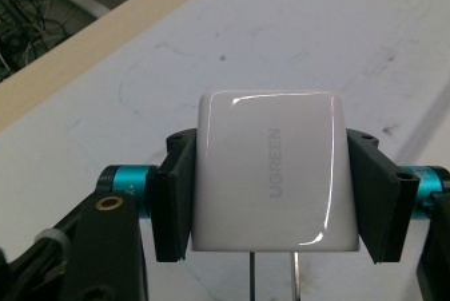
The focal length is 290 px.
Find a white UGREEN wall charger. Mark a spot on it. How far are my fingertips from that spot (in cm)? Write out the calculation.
Where the fingertips would meet: at (267, 167), depth ≈ 11.4 cm
White UGREEN wall charger: at (273, 202), depth ≈ 8.9 cm
Ahead = object depth - fingertip depth = 8.9 - 11.4 = -2.5 cm
Right of the fingertips ≈ 0.0 cm
Down from the fingertips ≈ 0.9 cm
Straight-line distance = sqrt(ahead^2 + right^2 + down^2) = sqrt((-2.5)^2 + 0.0^2 + 0.9^2) = 2.7 cm
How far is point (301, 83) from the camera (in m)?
0.25
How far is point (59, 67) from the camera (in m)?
0.30
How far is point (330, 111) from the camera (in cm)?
9.7
